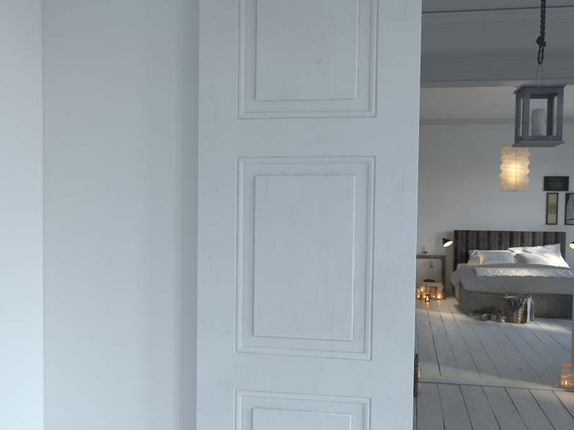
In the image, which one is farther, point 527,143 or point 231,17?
point 527,143

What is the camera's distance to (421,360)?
220 inches

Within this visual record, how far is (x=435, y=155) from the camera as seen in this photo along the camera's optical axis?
33.7ft

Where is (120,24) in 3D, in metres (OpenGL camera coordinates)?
(-0.54, 0.62, -2.08)

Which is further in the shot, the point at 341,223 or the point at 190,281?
the point at 190,281

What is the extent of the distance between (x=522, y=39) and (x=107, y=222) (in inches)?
148

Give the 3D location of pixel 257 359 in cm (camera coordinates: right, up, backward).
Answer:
(-9, -44, -192)

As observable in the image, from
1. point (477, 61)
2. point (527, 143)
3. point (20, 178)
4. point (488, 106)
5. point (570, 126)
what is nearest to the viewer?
point (20, 178)

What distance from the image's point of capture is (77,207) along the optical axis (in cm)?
211

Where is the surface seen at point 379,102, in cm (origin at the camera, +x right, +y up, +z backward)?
(27, 33, -185)

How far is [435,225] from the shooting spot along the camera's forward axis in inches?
405

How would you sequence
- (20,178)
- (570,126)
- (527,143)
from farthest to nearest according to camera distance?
(570,126)
(527,143)
(20,178)

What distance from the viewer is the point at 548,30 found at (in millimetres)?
4685

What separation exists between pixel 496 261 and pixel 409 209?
795 centimetres

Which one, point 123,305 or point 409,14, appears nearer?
point 409,14

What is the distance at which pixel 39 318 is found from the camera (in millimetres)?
2114

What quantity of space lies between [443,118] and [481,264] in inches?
98.1

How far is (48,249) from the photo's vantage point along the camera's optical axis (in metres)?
2.13

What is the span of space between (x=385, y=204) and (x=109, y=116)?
3.12 feet

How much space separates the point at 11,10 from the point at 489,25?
12.3ft

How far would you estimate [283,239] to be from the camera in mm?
1906

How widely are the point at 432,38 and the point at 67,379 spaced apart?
3.80m

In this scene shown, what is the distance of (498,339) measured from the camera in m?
6.58
